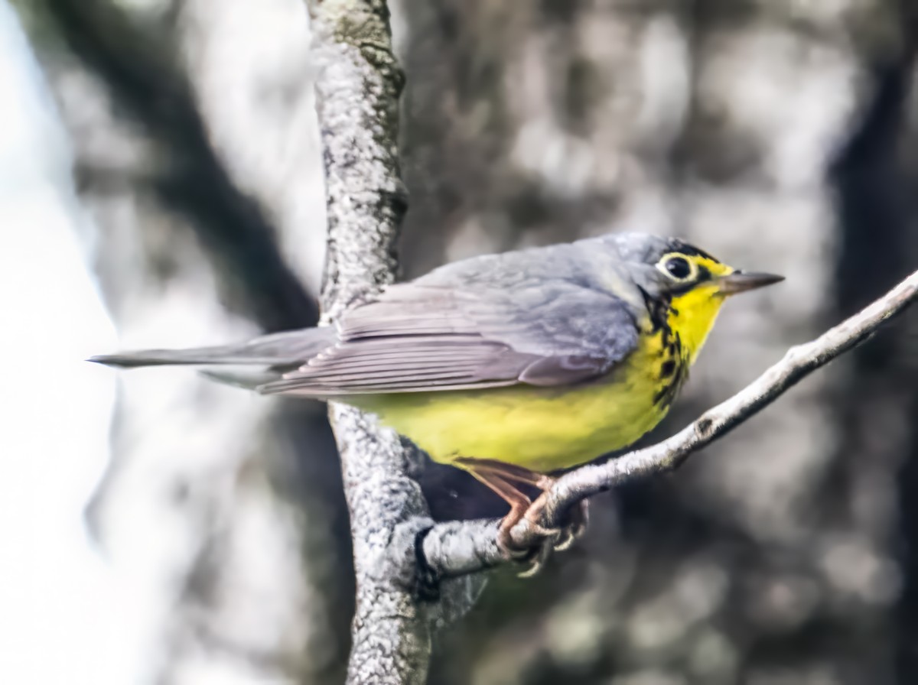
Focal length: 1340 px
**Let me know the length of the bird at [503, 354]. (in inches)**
Estimated 4.9 in.

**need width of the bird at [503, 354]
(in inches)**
It's about 2.1 in across.

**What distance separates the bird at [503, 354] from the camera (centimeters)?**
Roughly 24.0 cm.

